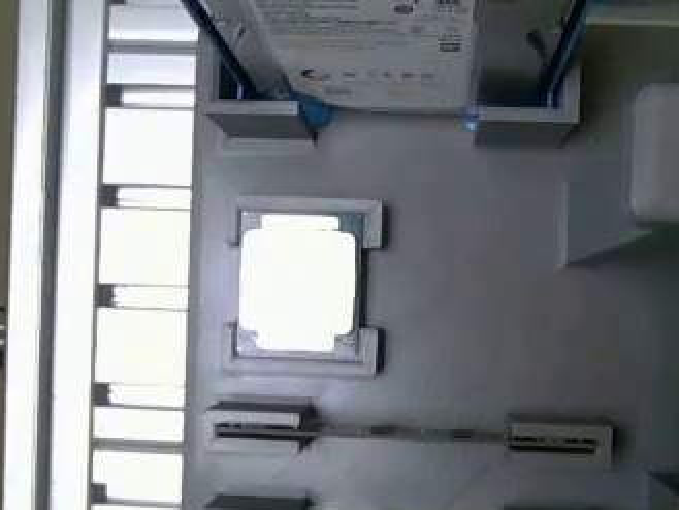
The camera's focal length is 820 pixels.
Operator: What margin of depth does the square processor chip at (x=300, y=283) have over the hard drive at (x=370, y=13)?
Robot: 7.6 cm
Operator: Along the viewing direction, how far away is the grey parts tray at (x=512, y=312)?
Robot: 30.2 cm
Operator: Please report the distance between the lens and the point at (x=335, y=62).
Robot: 26.1 cm
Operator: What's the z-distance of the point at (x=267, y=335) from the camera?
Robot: 29.9 cm
